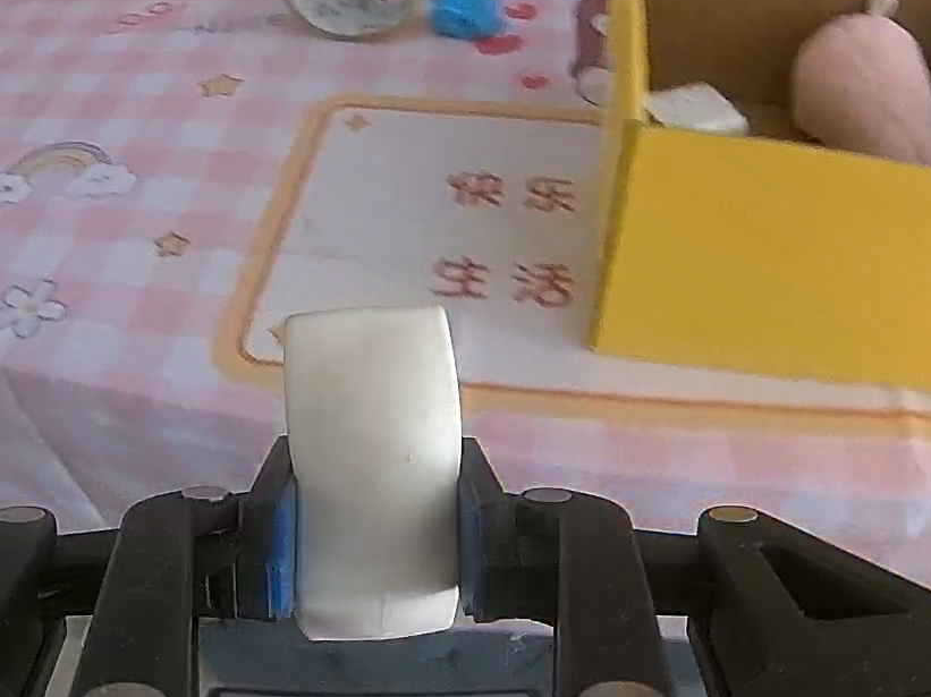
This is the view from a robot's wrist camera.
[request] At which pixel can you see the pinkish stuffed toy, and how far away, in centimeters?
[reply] 869,93, 37.2 centimeters
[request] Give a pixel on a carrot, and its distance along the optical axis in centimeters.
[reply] not in the image
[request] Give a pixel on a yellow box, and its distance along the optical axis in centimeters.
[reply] 853,274, 28.3 centimeters
